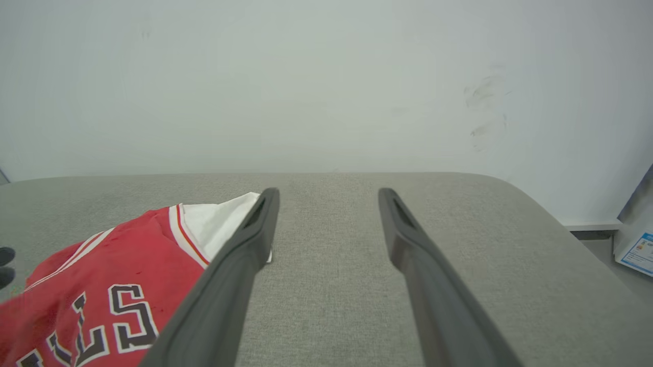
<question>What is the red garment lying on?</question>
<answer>A flat grey surface</answer>
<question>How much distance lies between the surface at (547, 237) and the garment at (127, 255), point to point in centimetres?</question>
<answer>Approx. 49 centimeters.</answer>
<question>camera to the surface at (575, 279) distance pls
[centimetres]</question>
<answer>Approx. 26 centimeters.</answer>
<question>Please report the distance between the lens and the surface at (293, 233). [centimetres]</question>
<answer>Approx. 32 centimeters.</answer>
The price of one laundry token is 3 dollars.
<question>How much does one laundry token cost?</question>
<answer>One laundry token costs 3 dollars.</answer>
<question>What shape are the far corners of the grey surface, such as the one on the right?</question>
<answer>Rounded</answer>
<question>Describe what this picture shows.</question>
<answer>Two grey gripper fingers reach over a flat grey surface with a red and white garment on the left and a pale wall behind.</answer>
